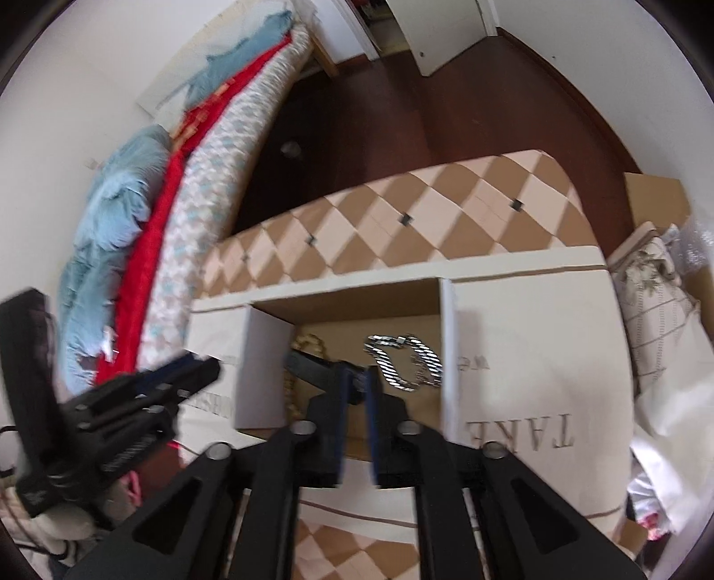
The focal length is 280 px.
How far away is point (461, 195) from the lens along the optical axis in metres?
0.264

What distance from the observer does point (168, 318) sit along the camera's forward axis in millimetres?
454

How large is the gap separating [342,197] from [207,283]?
269 mm

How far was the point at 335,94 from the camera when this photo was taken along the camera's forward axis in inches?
52.20

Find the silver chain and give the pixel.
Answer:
[403, 362]

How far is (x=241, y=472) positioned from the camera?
6.0 cm

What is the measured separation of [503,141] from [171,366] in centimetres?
108.7

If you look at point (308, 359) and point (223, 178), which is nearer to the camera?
point (308, 359)

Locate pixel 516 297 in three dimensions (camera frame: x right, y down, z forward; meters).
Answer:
(0.141, -0.005, 0.211)

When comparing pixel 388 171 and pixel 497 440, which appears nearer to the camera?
pixel 497 440

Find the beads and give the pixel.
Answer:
(309, 346)

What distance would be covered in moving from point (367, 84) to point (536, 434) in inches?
68.76

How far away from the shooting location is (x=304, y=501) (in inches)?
9.12

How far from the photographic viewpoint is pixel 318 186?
1059mm

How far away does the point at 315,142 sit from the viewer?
119.5 cm

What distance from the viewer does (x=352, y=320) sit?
0.891 feet

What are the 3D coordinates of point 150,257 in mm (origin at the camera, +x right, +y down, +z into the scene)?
(-469, -106, 495)

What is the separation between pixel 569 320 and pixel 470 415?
11.9 centimetres

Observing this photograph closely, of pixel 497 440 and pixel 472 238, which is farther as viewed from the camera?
pixel 472 238
